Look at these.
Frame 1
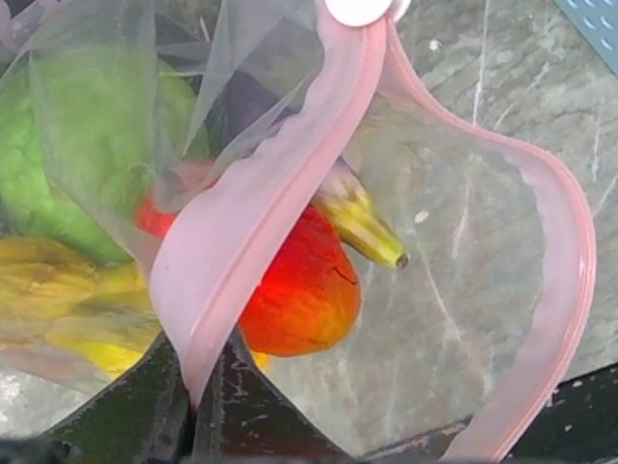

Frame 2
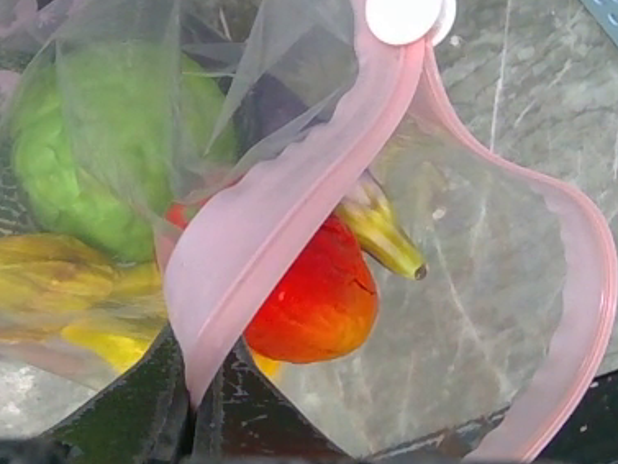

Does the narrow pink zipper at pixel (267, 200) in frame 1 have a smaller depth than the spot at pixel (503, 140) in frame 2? Yes.
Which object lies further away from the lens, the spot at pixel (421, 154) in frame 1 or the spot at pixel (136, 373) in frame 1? spot at pixel (421, 154) in frame 1
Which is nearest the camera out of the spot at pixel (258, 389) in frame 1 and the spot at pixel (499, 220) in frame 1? spot at pixel (258, 389) in frame 1
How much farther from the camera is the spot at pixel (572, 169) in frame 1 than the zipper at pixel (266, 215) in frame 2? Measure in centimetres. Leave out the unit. 31.0
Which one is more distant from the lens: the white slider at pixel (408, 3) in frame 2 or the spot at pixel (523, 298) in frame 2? spot at pixel (523, 298) in frame 2
